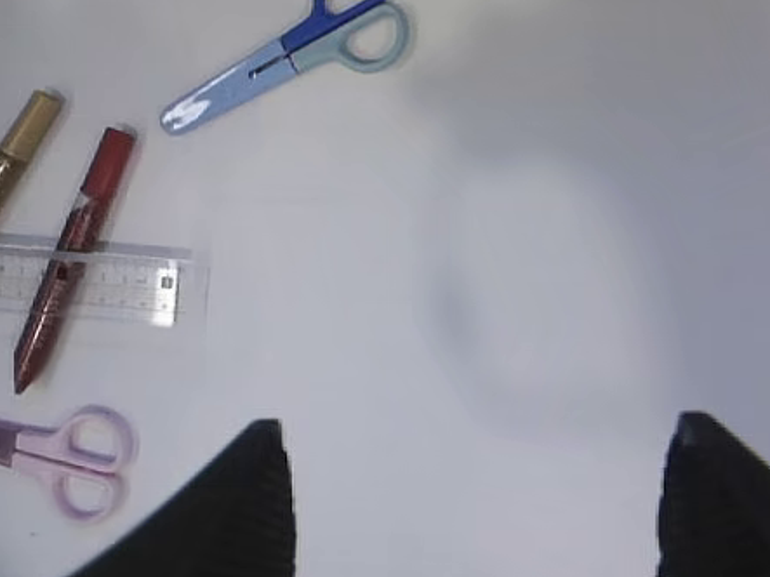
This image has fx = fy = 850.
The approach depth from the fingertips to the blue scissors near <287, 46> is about 0.296 m.
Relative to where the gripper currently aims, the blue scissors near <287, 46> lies 0.078 m to the left and 0.001 m up.
